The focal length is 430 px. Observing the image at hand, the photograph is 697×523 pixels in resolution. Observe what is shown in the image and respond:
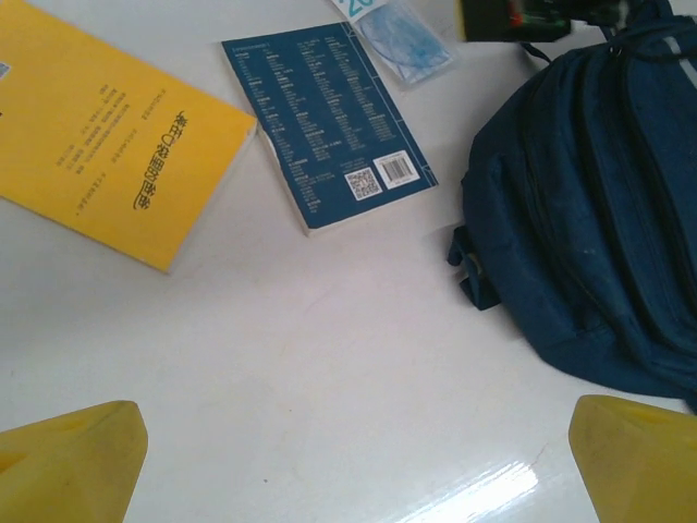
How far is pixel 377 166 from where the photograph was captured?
1.211ft

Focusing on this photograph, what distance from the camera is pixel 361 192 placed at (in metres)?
0.358

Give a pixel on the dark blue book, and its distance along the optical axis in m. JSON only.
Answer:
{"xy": [328, 124], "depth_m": 0.369}

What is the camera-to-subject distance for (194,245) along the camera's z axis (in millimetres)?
319

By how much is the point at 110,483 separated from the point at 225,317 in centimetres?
23.1

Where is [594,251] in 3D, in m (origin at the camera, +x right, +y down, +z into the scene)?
(0.175, -0.006, 0.304)

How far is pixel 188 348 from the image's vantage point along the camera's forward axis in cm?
29.8

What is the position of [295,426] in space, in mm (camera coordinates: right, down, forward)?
(-38, 117, 299)

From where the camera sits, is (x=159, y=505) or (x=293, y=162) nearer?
(x=159, y=505)

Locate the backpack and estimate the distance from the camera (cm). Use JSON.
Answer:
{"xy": [588, 196], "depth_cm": 30.8}

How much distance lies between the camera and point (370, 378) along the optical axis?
1.049 feet

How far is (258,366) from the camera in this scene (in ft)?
1.000

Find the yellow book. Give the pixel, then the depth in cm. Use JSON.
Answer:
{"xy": [110, 143], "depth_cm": 31.9}

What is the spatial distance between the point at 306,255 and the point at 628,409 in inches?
10.70

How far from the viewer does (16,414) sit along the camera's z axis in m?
0.264

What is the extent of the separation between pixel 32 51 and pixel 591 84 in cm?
43.1

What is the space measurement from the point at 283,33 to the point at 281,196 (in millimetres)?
162

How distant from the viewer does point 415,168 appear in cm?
37.8
